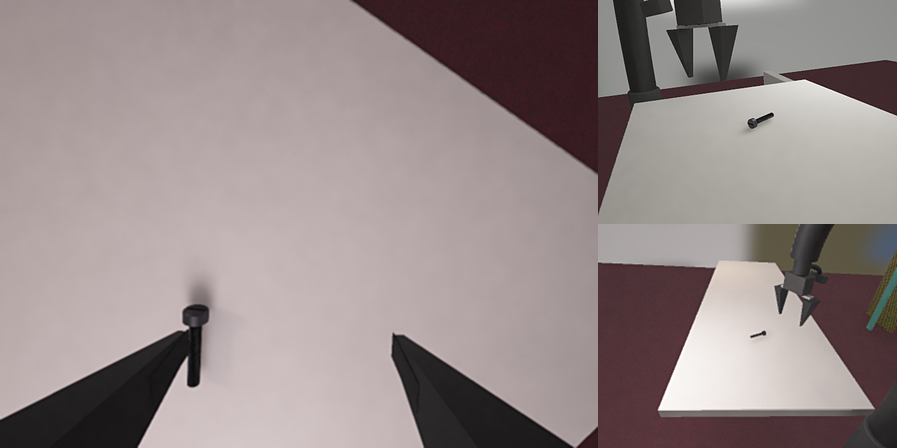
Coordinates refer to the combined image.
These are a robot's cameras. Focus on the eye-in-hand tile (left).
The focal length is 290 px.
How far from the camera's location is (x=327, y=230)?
212 millimetres

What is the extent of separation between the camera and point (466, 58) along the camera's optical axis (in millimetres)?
1010

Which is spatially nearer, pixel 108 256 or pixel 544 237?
pixel 544 237

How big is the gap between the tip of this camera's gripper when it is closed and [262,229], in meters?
0.104

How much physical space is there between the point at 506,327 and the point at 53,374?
0.362m

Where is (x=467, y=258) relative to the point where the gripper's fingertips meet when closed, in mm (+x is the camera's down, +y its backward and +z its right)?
(-25, -85, 124)

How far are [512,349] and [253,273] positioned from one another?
7.90 inches

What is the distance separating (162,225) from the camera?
8.62 inches

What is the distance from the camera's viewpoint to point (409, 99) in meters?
0.194

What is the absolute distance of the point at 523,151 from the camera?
0.195 metres

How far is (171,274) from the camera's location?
22.5cm

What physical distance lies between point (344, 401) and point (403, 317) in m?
0.084

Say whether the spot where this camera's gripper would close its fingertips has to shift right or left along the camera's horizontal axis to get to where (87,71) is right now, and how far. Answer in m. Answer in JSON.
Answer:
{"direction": "left", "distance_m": 0.142}

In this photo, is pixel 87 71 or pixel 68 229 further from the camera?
pixel 68 229

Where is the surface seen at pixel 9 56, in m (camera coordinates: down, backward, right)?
(-0.116, -0.205, -0.201)

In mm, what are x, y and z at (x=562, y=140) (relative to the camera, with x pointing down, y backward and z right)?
(-294, -1036, 928)

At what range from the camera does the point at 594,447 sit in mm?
1230

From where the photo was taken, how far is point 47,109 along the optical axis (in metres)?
0.209

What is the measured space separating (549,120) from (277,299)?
4.164 feet

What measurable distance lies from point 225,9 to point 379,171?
0.147 metres

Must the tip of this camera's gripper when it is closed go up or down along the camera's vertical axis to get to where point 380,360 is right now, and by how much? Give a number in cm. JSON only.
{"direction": "down", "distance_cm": 5.5}

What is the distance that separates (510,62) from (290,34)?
1.171 meters

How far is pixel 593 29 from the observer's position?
973 mm

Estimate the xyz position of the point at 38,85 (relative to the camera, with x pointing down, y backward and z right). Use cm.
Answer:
(-9.7, -20.7, -18.3)
